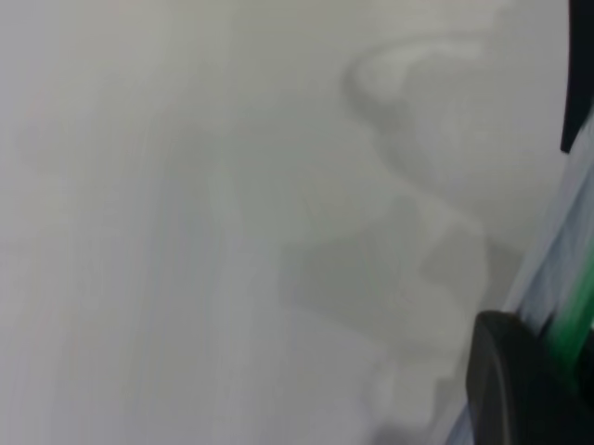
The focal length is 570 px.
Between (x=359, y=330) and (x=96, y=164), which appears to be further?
(x=96, y=164)

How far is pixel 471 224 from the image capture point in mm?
248

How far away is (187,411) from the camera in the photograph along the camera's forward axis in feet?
0.791

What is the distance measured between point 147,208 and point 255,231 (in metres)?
0.060

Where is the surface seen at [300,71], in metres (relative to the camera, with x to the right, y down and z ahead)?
(-0.002, -0.083, 0.299)

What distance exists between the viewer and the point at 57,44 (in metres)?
0.338

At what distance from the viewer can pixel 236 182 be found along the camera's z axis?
0.281 m

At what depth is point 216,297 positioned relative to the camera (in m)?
0.259

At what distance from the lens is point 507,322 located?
0.117m

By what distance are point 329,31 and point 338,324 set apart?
159 mm

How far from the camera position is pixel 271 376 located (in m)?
0.238

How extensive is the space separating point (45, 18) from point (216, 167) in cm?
16.0

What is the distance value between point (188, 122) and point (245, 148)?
0.037 m

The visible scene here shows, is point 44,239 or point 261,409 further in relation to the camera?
point 44,239

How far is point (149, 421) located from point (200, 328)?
0.043 metres

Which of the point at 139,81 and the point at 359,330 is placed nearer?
the point at 359,330

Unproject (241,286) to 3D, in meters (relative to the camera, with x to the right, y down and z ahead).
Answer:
(-0.028, 0.026, 0.258)

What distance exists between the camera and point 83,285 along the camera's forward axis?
277mm

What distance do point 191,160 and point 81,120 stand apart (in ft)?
0.243

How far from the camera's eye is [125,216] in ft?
0.940

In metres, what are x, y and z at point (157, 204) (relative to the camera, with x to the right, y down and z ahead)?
(-0.073, -0.013, 0.286)
